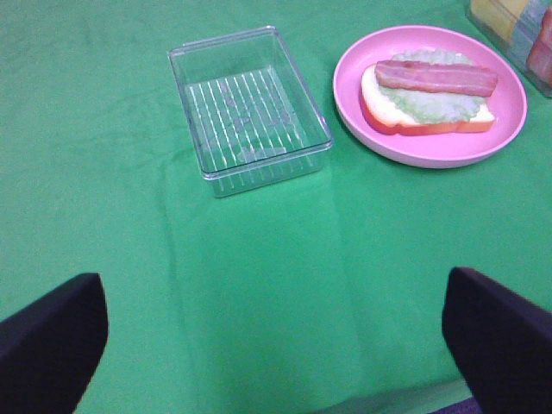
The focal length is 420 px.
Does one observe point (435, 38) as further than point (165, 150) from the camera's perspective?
Yes

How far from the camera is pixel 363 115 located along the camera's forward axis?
0.490 meters

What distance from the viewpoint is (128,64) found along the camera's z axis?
0.556 metres

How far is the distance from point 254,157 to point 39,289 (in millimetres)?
241

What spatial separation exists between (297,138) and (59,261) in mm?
272

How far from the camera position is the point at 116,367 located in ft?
1.150

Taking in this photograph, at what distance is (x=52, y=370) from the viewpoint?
9.4 centimetres

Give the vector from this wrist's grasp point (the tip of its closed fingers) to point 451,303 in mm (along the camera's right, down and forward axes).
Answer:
(49, 0, -3)

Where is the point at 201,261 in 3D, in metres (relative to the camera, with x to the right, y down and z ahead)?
(-0.069, 0.069, 0.401)

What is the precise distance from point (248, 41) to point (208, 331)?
1.102 ft

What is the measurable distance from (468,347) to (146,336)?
0.312m

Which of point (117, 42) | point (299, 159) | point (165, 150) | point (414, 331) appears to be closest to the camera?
point (414, 331)

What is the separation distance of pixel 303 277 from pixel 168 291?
0.402 feet

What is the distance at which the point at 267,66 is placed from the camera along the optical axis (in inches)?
21.50

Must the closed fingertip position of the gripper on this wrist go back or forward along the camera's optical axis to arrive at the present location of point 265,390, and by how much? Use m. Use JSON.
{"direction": "forward", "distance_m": 0.219}

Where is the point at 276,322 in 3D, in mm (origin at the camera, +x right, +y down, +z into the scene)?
(2, 116, 369)

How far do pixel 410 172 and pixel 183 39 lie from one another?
1.154 feet

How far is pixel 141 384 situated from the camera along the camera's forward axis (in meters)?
0.343

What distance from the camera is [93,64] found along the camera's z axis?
21.95 inches

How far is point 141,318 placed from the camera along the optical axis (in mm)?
372

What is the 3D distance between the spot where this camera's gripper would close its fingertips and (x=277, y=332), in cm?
26.0

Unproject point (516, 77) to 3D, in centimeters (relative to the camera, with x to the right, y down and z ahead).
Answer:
(27.3, -12.5, 48.5)

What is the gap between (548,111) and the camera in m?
0.499

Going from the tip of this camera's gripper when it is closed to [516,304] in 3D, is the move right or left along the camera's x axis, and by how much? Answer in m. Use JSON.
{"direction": "right", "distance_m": 0.054}

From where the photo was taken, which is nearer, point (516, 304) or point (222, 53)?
point (516, 304)

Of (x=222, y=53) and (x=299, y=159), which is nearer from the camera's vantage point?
(x=299, y=159)

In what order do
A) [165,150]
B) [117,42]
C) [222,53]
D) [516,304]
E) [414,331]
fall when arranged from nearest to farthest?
[516,304], [414,331], [165,150], [222,53], [117,42]
